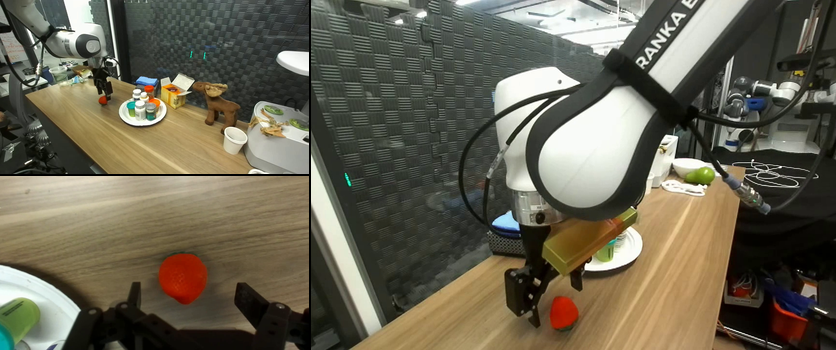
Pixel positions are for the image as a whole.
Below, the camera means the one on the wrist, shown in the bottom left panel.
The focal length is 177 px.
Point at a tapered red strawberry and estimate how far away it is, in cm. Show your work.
Pixel: (182, 276)
Edge pixels: (163, 261), (202, 291)
Span in pixels = √((202 − 163)² + (291 − 261)²) = 49 px
True span ≈ 4.4 cm
Depth = focal length × true span ÷ span in pixels = 177 × 4.4 ÷ 49 = 15.9 cm
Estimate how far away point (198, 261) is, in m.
0.160
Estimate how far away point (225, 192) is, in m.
0.170
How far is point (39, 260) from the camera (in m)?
0.192
